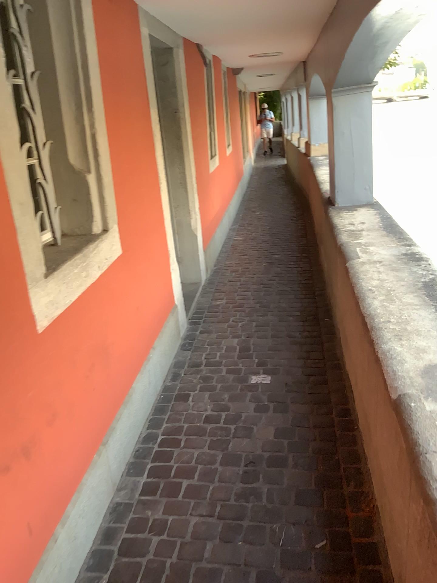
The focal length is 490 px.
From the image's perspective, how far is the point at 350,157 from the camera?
373 cm

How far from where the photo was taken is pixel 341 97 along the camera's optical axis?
11.9 ft

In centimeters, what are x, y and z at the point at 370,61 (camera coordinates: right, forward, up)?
(88, 283, 133)

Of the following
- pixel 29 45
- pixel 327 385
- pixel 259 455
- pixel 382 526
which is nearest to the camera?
pixel 382 526

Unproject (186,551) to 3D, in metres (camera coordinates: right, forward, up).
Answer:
(-0.11, 1.65, -0.89)

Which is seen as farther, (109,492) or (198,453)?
(198,453)

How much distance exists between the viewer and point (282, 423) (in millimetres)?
2291

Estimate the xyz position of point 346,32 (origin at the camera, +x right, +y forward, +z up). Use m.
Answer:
(0.63, 2.43, 1.29)

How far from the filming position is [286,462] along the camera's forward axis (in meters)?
2.03

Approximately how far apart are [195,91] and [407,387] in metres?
3.58

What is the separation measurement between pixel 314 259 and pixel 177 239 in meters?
1.16

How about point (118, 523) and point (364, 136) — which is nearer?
point (118, 523)

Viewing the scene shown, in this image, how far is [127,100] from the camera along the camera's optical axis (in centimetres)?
234

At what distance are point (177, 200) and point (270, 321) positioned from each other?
1145 millimetres

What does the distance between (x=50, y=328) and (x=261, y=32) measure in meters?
3.19

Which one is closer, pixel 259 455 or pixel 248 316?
pixel 259 455

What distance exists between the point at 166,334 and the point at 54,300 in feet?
4.55

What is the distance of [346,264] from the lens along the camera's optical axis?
8.39ft

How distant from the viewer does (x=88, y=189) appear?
2.01 meters

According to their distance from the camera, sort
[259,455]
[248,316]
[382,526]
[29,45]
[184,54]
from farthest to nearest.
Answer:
1. [184,54]
2. [248,316]
3. [259,455]
4. [29,45]
5. [382,526]

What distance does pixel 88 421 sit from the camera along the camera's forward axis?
1780 millimetres

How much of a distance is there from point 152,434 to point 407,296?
132 cm

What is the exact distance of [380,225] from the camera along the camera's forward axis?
312cm
